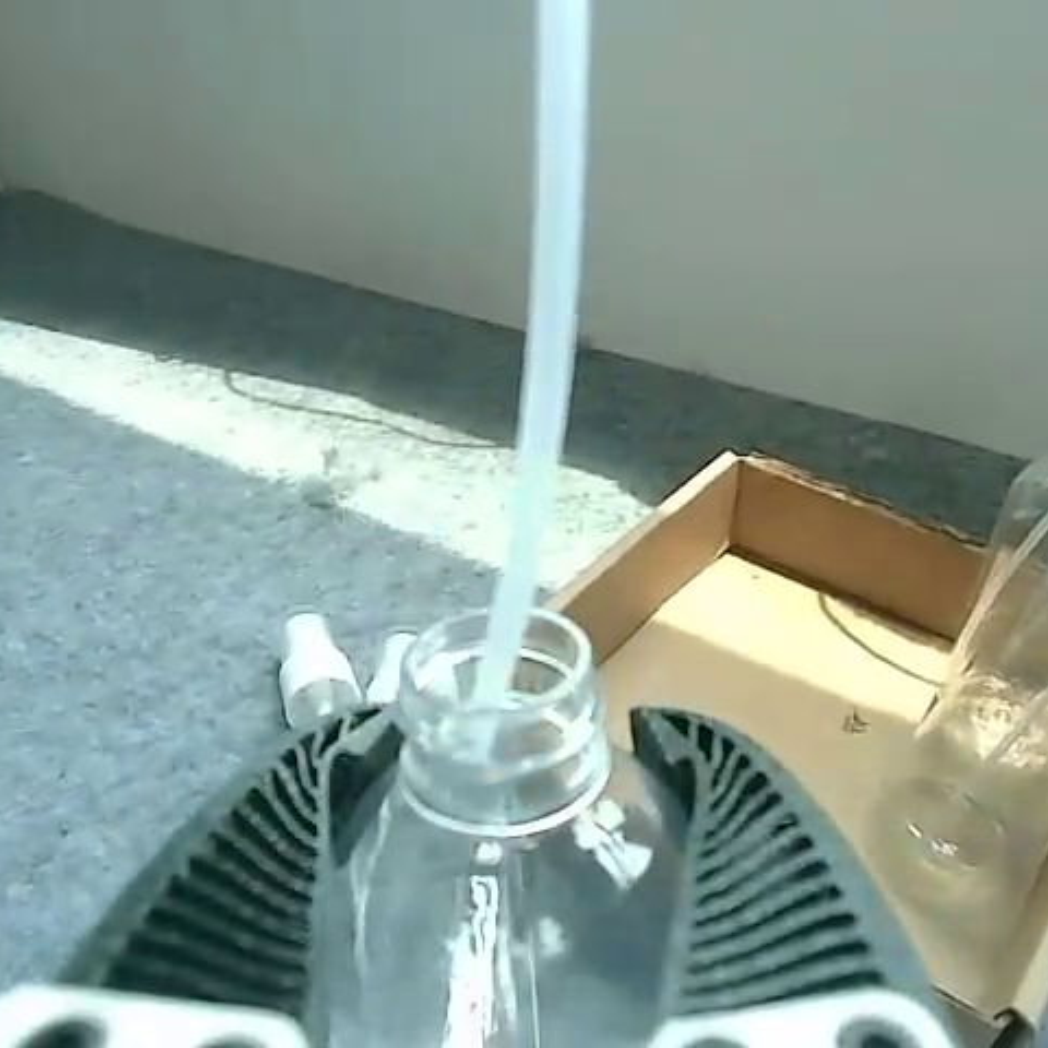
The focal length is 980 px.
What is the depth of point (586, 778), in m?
0.107
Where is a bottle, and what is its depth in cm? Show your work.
Location: (503, 889)
Endpoints: (346, 829), (673, 829)
Apparent span = 673 - 346 = 327 px
Real span ≈ 3.5 cm
Depth = focal length * real span / apparent span = 980 * 3.5 / 327 = 10.5 cm
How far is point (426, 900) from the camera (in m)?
0.104
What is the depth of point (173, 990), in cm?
7.9
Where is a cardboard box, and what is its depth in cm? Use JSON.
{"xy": [780, 605], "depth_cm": 35.4}
